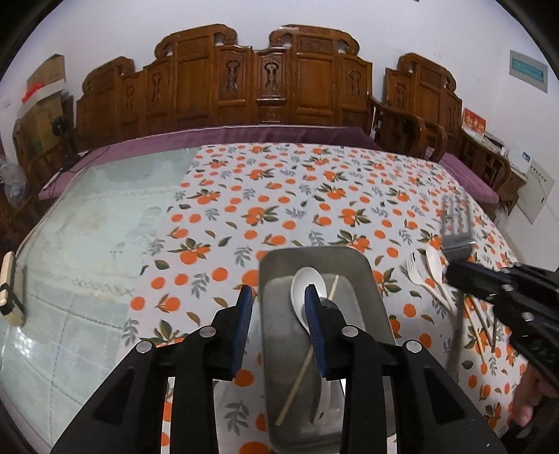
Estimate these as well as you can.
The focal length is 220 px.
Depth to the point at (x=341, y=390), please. 170 mm.
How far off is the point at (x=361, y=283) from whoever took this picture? 238 mm.
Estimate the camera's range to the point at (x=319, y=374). 185 mm.
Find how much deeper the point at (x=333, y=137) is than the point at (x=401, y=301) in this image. 709 mm.
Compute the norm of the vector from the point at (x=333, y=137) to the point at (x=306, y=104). 292 mm.
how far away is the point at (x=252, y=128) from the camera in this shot 1014 mm.
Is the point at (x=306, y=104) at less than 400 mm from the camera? No.
